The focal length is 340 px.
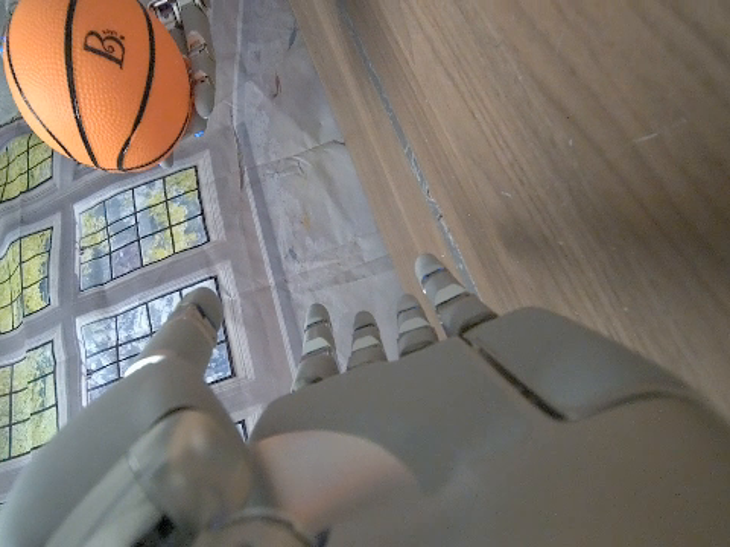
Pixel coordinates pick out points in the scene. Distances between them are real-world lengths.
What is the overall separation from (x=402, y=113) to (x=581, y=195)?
0.650ft

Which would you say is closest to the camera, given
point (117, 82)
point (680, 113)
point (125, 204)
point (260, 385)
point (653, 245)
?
point (680, 113)

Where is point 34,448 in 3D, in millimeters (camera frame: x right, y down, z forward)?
(-572, 281, 497)

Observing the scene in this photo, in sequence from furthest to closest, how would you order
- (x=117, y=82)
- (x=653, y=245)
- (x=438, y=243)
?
(x=438, y=243), (x=117, y=82), (x=653, y=245)

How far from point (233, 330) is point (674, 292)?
1.700 ft

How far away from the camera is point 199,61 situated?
0.829ft

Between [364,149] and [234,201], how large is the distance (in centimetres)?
26.4

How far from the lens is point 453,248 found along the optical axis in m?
0.306

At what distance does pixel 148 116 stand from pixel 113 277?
0.479 metres

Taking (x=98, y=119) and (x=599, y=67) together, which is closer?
(x=599, y=67)

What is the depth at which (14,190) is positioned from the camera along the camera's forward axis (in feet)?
2.121

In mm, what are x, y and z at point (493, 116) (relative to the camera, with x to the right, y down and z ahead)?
(66, -76, 194)

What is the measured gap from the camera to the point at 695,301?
0.127m

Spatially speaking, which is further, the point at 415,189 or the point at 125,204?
the point at 125,204

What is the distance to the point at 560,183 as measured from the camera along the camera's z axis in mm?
164

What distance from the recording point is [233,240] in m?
0.578

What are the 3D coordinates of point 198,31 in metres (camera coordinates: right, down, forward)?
(-0.135, -0.180, 0.260)

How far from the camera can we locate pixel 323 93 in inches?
25.43

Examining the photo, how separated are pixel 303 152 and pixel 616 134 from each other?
57.0 cm

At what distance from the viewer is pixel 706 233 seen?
4.60 inches

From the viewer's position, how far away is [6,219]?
24.77 inches

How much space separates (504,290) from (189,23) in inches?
12.04

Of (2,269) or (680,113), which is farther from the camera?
(2,269)
